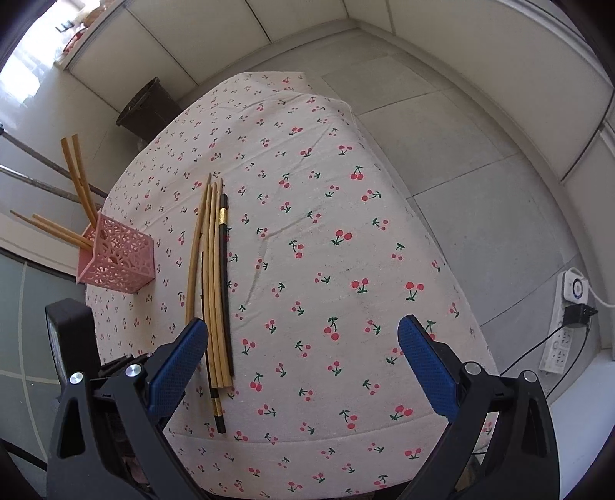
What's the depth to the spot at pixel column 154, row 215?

315 mm

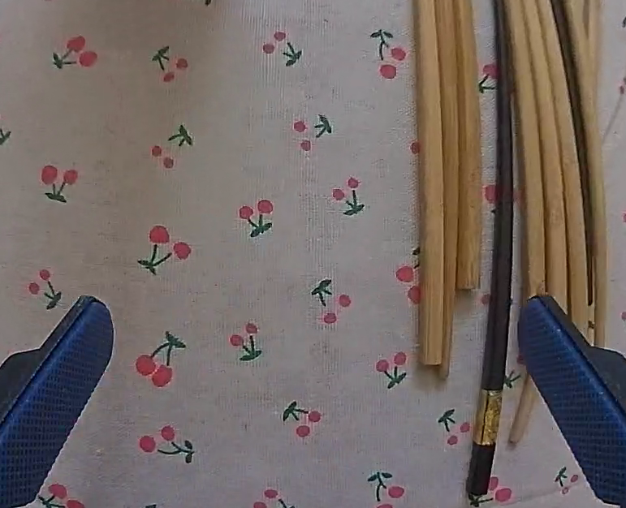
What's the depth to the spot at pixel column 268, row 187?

157 mm

